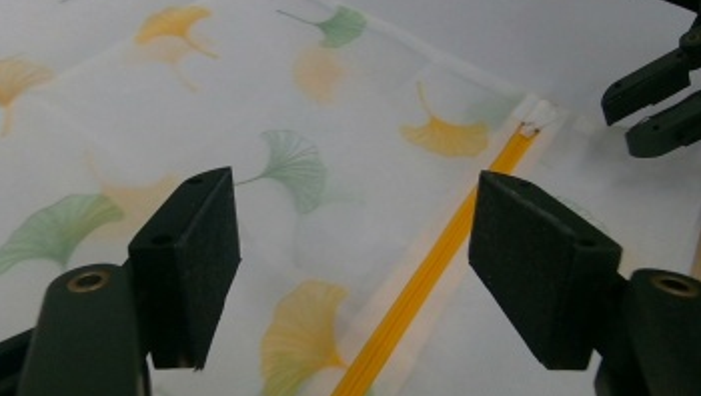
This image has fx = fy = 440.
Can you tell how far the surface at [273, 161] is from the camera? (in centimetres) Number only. 22.6
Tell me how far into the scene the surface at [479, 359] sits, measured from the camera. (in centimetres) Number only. 18.1
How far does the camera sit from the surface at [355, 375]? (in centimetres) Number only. 16.8
